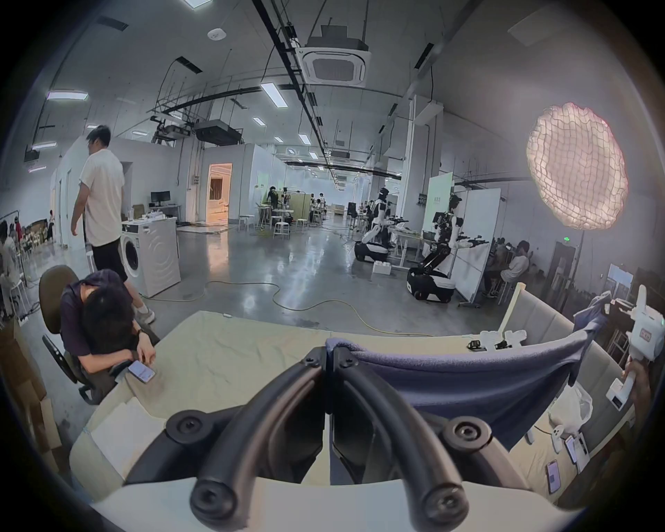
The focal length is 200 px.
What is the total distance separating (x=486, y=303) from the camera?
262.8 cm

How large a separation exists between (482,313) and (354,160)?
6.575 meters

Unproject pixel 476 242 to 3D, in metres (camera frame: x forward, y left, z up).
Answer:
(2.202, -1.949, 0.327)

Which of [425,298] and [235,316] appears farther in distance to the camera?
[425,298]

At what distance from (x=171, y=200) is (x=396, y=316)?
7575mm

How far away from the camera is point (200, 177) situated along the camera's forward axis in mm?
5574

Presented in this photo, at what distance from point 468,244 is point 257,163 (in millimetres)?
6559

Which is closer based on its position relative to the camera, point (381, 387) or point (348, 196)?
point (381, 387)

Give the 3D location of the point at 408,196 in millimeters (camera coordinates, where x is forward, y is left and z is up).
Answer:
(5239, -2191, 2047)

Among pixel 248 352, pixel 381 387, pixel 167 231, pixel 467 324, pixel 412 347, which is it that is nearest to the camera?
pixel 381 387

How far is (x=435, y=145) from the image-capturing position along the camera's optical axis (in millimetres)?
4720

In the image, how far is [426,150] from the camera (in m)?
4.807

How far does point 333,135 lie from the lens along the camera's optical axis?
6.700 meters

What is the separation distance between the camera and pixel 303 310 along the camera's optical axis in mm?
1995

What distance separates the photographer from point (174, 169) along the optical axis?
4.759 m

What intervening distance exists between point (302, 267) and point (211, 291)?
1556mm

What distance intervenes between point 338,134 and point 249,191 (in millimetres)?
4129

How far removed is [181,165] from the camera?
4.792 meters

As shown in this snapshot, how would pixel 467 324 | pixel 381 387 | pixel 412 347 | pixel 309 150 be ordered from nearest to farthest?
1. pixel 381 387
2. pixel 412 347
3. pixel 467 324
4. pixel 309 150

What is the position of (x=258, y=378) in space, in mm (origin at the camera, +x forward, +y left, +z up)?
(628, 281, -419)

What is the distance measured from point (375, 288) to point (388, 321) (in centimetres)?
87.0

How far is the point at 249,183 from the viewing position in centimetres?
579.4

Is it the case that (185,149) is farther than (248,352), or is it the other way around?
(185,149)
